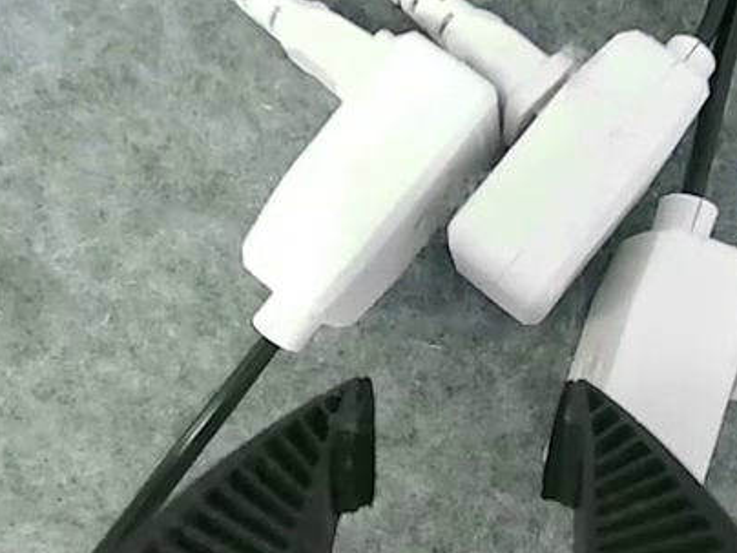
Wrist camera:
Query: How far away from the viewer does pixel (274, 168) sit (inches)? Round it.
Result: 7
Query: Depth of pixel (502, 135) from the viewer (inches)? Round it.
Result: 6
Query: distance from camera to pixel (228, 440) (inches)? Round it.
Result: 7
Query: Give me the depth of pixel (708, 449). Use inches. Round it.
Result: 5
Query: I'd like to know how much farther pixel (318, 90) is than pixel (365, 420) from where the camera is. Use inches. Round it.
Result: 2
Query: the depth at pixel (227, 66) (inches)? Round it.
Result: 7
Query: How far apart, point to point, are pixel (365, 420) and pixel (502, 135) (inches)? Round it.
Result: 2
